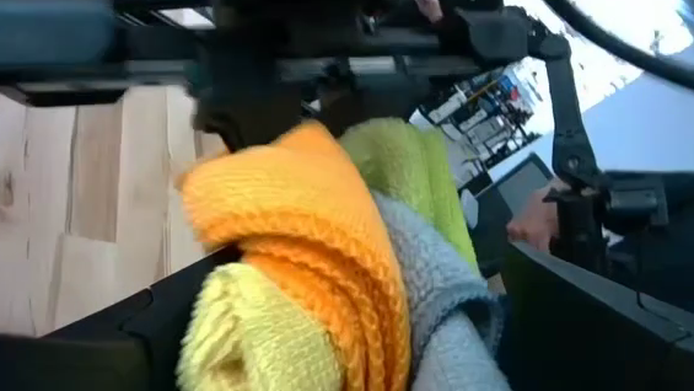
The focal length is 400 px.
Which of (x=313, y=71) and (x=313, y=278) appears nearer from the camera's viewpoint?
(x=313, y=278)

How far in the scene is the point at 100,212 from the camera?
348 mm

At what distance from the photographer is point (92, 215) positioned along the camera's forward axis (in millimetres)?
342

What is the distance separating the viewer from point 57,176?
0.336 m

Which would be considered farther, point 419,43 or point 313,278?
point 419,43

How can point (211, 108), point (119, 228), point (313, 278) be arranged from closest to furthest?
point (313, 278)
point (211, 108)
point (119, 228)

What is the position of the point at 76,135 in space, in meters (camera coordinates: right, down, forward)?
(-0.253, -0.056, 0.372)

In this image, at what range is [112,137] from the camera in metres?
0.403

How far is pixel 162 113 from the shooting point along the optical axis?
18.84 inches

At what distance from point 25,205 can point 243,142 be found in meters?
0.272

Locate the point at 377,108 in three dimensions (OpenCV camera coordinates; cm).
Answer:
(1.2, -3.5, 15.8)

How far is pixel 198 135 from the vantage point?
0.506m

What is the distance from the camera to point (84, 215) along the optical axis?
1.103ft

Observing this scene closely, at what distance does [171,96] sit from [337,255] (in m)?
0.506

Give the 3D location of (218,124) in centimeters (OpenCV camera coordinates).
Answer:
(-4.3, -2.4, 13.3)

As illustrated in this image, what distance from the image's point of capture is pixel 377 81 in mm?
154

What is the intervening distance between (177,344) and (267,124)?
88 mm

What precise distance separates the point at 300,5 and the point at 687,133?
9.230 feet

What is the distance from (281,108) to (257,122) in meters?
0.011

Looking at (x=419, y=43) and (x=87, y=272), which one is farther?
(x=87, y=272)

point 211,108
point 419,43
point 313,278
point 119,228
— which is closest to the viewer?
point 313,278

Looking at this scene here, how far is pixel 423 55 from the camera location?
0.155 m

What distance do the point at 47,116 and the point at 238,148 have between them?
32.9 cm
